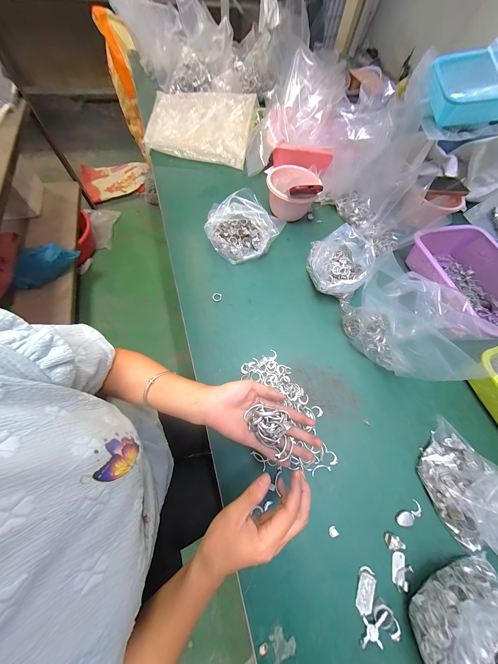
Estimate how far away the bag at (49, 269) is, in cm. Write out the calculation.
Opposite edges: (14, 268), (77, 258)
True size ≈ 30.3 cm
Size in the image = √((77 - 14)² + (268 - 258)²) = 64 px
Focal length ≈ 210 px
Depth = focal length × true size / size in the image = 210 × 30.3 / 64 = 99.4 cm
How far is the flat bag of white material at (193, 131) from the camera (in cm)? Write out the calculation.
Opposite edges: (145, 131), (251, 131)
True size ≈ 35.1 cm
Size in the image = 251 - 145 = 106 px
Depth = focal length × true size / size in the image = 210 × 35.1 / 106 = 69.5 cm
